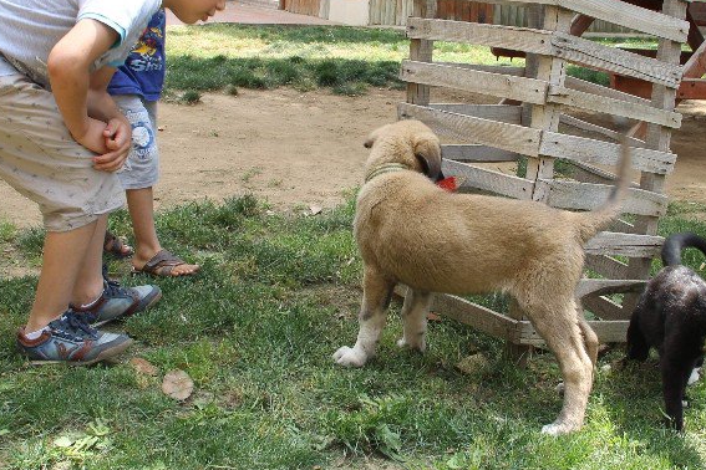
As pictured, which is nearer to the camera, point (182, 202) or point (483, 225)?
point (483, 225)

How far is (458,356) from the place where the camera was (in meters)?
3.57

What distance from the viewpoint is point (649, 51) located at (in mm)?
11247

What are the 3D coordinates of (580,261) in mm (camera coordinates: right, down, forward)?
(726, 85, 3020)

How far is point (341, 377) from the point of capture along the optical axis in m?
3.28

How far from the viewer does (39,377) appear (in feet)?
10.5

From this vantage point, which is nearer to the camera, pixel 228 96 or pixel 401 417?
pixel 401 417

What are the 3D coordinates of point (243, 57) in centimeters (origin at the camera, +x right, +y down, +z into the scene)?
(-111, -180, 967)

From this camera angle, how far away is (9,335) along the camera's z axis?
11.5 feet

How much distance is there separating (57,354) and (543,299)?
1.61 m

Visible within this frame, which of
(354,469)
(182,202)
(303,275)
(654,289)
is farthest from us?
(182,202)

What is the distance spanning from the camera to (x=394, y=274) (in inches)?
130

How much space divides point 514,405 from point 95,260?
165 cm

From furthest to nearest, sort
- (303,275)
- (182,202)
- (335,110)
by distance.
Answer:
(335,110) → (182,202) → (303,275)

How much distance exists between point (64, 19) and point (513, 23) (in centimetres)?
1154

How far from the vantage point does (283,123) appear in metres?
7.40

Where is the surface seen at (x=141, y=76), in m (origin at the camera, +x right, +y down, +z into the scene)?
(-0.85, -0.64, 3.86)

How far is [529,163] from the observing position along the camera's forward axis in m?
3.49

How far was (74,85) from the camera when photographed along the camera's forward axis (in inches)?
106

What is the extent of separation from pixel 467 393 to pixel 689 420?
0.74m

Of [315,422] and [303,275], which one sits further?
[303,275]

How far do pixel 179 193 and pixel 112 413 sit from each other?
2.64m

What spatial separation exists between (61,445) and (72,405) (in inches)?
8.8
